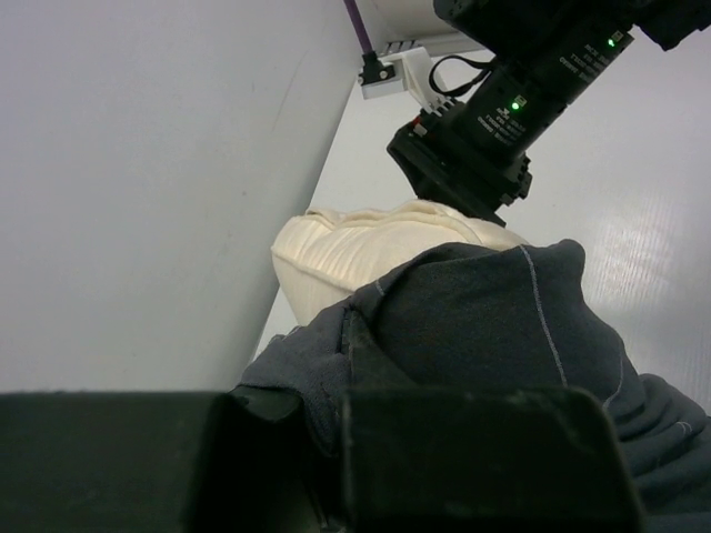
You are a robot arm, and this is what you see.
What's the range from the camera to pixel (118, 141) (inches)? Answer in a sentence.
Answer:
It's about 23.1 inches away.
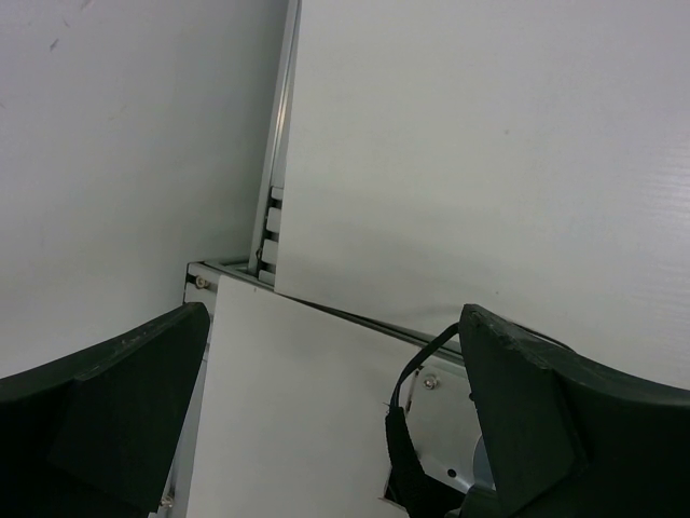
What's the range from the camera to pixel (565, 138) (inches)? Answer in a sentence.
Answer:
It's about 9.6 inches away.
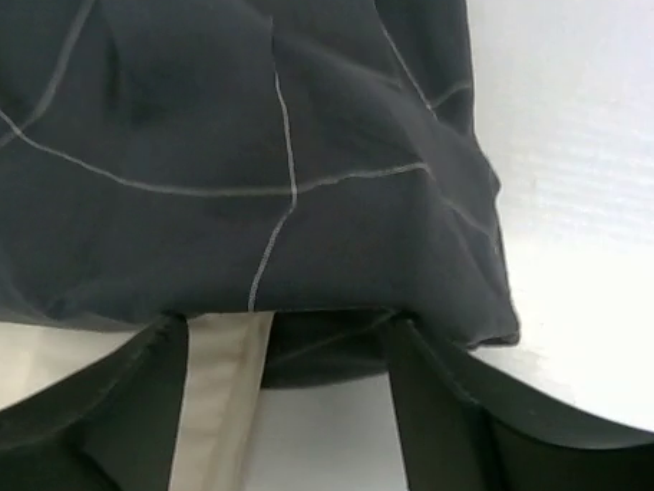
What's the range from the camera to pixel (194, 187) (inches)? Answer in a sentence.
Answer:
It's about 6.2 inches away.
